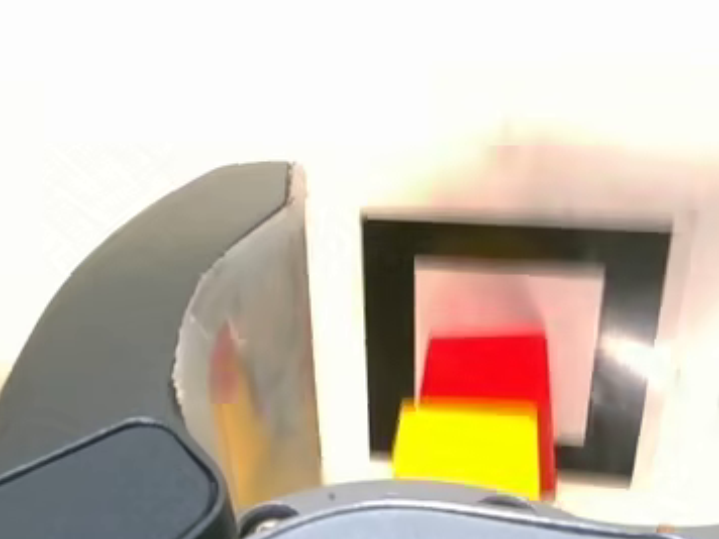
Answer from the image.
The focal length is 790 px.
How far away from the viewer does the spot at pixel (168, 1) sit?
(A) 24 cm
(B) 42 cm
A
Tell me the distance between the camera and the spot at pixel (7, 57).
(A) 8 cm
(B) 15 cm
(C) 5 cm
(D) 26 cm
D
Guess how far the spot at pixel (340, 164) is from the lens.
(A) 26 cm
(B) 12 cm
A
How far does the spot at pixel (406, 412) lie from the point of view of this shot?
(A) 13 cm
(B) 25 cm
B
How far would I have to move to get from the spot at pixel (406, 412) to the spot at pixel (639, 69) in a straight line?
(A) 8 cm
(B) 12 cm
B
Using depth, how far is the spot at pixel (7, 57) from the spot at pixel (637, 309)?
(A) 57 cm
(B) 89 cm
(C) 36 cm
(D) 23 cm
D
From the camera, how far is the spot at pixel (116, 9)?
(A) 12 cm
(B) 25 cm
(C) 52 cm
B
